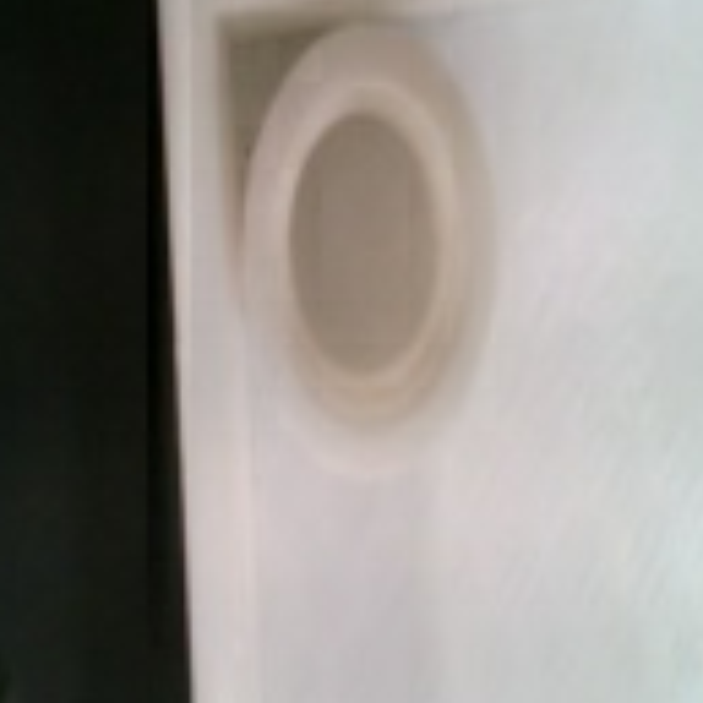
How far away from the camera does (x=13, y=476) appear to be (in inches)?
5.39

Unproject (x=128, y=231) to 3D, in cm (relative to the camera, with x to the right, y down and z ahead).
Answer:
(-3.5, -1.1, 13.5)

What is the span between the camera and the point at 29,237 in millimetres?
135

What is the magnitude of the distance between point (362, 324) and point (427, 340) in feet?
0.034

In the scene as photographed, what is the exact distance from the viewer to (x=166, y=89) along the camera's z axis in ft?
0.433

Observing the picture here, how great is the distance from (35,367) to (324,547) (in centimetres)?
4.9

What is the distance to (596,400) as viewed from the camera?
0.139 metres

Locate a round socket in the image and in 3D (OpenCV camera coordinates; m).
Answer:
(367,237), at (0.003, -0.010, 0.134)

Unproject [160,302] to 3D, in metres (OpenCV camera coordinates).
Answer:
(-0.030, -0.004, 0.136)

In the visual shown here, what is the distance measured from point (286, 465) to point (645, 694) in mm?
62

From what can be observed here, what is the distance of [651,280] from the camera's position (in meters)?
0.138

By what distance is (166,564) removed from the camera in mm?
138

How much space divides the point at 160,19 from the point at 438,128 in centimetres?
4.4

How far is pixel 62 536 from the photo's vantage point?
138 mm

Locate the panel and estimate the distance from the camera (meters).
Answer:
[640,509], 0.141 meters

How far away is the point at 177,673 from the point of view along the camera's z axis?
0.457 feet
